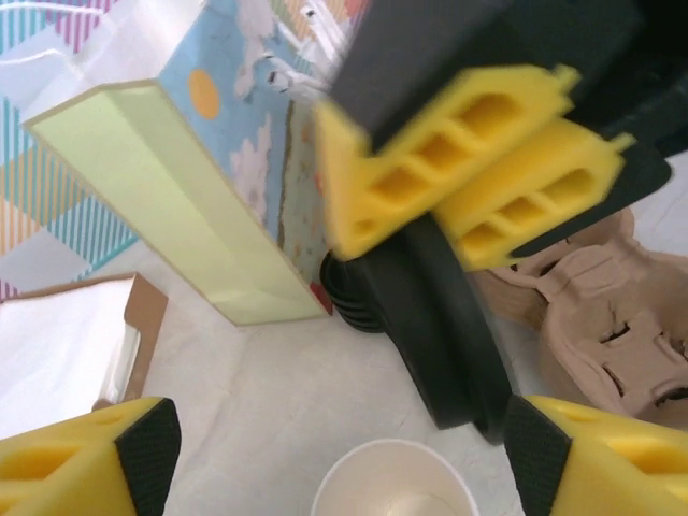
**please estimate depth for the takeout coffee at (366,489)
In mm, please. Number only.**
268

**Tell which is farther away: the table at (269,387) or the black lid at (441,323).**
table

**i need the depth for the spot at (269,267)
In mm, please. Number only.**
362

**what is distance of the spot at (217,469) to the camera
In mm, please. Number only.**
368

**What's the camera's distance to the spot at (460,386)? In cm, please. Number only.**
10.8

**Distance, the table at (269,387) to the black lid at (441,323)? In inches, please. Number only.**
12.9

